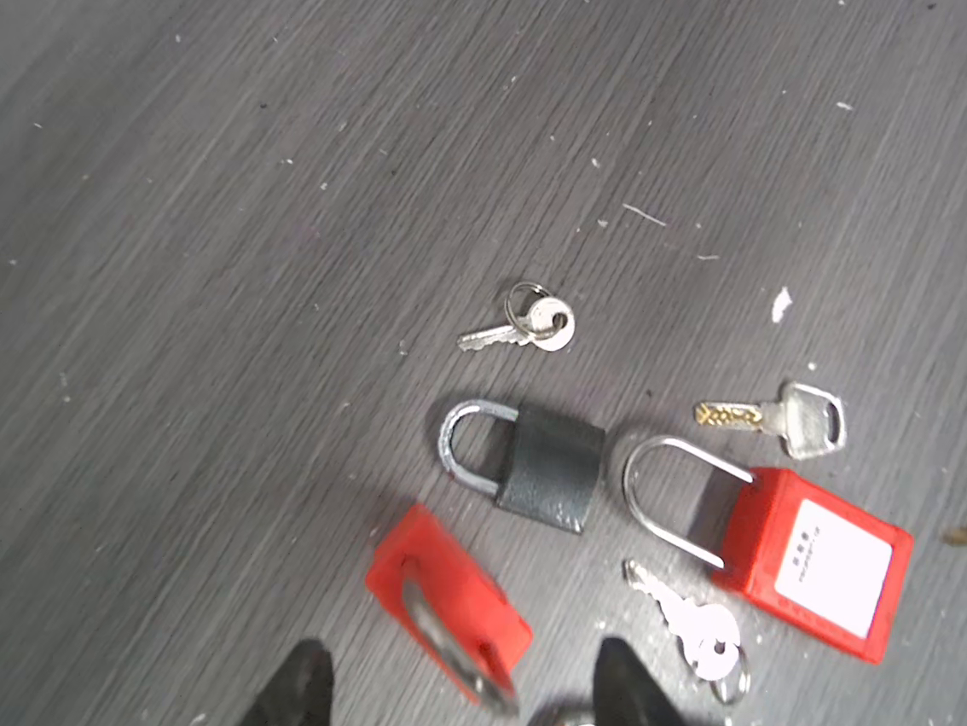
1. Stitching this image onto the left end of a panorama, would the red lock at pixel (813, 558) sit nearer the stitch line than the far edge?
[a] yes
[b] no
a
2. Which side of the red padlock at pixel (460, 615) is the inner side, facing the red lock, in the image, left or right?
[a] left
[b] right
b
